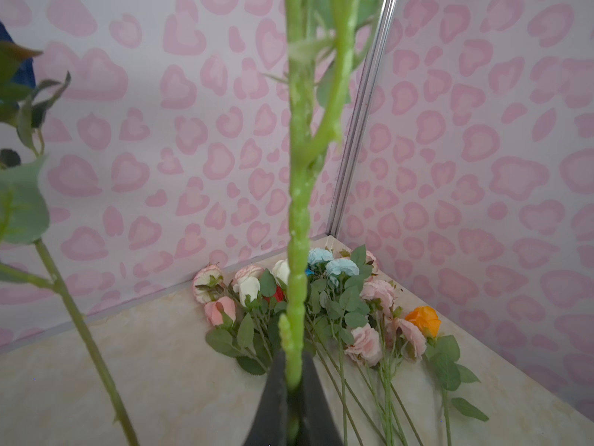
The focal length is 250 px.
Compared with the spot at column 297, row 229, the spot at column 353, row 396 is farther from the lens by thirty-three centimetres.
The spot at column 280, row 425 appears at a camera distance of six centimetres.
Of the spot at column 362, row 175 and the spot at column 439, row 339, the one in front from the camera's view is the spot at column 439, row 339.
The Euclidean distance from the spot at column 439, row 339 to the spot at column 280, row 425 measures fifty-six centimetres.
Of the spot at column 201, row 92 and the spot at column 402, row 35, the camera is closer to the spot at column 201, row 92.
